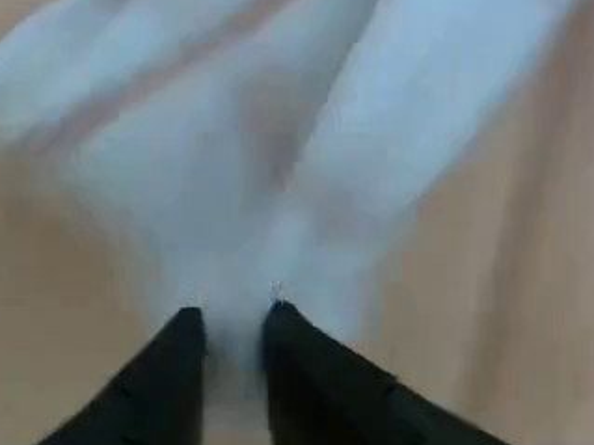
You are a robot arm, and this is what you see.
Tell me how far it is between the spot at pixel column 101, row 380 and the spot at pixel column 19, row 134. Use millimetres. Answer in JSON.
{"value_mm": 59}
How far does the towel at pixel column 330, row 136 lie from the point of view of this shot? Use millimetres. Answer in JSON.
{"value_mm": 154}
